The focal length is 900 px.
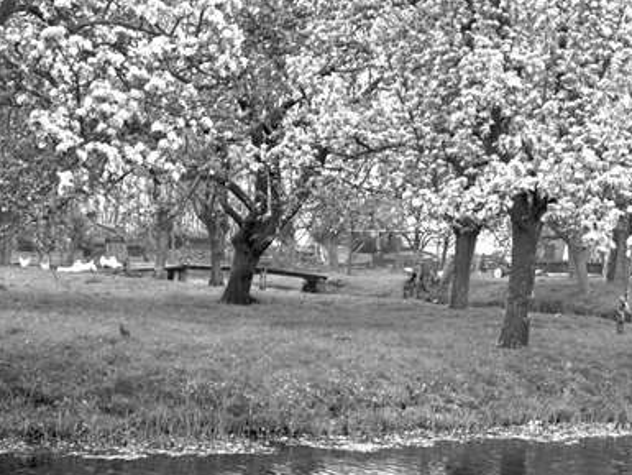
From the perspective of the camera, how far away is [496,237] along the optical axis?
7369 centimetres

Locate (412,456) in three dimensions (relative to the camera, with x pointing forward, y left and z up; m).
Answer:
(21.42, -2.24, -5.07)

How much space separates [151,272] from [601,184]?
168 ft

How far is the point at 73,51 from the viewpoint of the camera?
18.3 metres

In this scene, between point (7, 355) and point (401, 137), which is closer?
point (7, 355)

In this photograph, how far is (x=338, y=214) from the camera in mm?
43752

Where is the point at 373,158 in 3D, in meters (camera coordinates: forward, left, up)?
(36.12, -2.29, 3.17)

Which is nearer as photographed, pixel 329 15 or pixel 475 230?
pixel 329 15

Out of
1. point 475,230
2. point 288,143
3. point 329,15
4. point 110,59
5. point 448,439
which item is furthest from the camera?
point 475,230

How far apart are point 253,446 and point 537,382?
10.1 m

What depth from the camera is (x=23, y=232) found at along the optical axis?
193ft

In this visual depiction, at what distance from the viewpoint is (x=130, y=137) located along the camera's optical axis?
1985 centimetres

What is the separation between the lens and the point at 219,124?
3043 centimetres

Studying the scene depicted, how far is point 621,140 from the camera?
994 inches

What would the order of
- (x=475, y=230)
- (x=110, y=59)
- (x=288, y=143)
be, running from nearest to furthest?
(x=110, y=59) < (x=288, y=143) < (x=475, y=230)

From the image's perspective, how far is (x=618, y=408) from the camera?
27221 mm

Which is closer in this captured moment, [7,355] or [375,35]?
[7,355]

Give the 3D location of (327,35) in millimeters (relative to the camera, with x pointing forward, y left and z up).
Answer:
(33209, -429, 7519)

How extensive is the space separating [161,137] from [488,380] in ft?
41.9

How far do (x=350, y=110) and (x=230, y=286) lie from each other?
13113 millimetres

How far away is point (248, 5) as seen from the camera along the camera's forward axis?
3005cm

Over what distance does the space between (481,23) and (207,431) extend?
15433mm

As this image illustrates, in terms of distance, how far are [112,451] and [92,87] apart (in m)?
8.25
